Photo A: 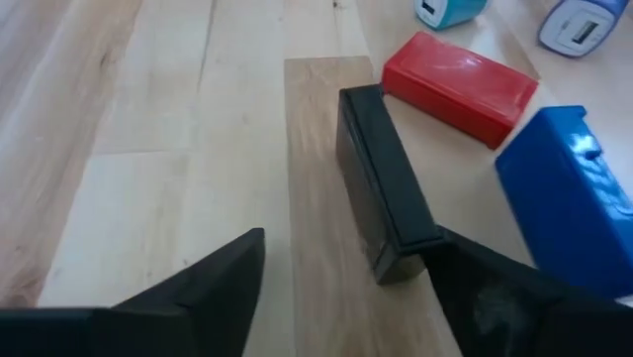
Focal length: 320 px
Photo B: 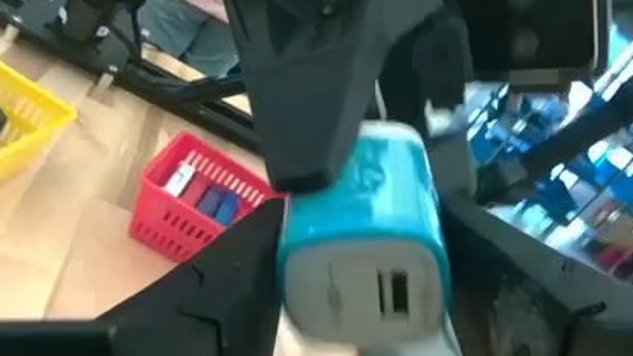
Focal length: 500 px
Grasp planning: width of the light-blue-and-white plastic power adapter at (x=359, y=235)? Looks like 2.6 cm.
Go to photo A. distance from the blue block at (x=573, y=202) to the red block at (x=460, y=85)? It's about 6.7 cm.
